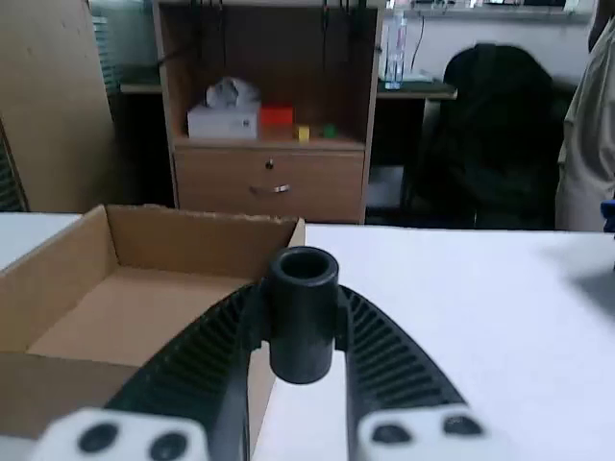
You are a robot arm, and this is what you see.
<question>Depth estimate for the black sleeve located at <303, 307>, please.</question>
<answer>0.116 m</answer>
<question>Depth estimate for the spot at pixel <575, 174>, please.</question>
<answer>1.062 m</answer>
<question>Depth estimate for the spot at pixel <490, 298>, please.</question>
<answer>0.290 m</answer>
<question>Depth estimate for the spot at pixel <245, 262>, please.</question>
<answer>0.293 m</answer>
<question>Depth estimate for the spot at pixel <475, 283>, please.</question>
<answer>0.305 m</answer>
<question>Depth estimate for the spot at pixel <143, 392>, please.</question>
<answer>0.081 m</answer>
